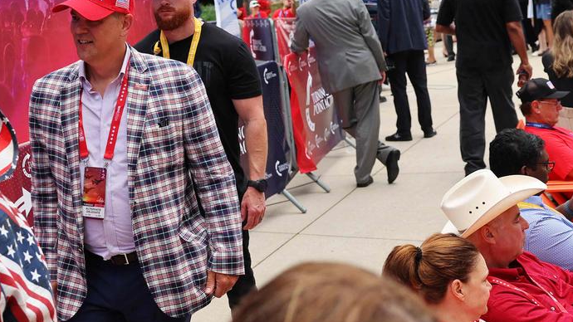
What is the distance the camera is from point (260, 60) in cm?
959

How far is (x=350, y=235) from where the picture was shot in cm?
799

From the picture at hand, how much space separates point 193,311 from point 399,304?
283cm

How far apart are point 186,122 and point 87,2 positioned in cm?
55

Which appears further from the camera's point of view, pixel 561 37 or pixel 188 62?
pixel 561 37

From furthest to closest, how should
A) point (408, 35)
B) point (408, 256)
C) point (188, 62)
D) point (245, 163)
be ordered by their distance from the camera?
point (408, 35)
point (245, 163)
point (188, 62)
point (408, 256)

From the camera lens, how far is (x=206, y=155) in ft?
12.4

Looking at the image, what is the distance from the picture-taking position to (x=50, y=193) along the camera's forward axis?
3802 mm

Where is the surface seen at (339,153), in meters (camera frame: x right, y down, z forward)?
(0.59, -0.09, 11.79)

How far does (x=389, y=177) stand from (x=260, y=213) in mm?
5112

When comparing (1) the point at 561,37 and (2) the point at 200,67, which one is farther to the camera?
(1) the point at 561,37

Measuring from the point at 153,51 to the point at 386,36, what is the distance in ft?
24.6

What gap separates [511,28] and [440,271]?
5.97 m

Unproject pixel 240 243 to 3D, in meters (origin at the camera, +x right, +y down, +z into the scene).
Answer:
(-0.17, 0.30, 3.77)

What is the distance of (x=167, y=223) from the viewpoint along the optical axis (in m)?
3.65

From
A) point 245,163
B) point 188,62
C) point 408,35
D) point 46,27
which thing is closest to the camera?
point 188,62

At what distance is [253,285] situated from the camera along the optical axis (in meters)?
4.98

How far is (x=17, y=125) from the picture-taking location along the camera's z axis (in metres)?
6.17

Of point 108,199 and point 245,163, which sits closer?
point 108,199

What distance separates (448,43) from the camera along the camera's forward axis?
1829cm

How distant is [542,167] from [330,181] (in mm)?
4536

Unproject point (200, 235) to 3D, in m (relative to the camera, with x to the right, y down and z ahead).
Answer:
(-0.32, 0.27, 3.81)

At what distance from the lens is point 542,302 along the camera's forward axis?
4.16 meters
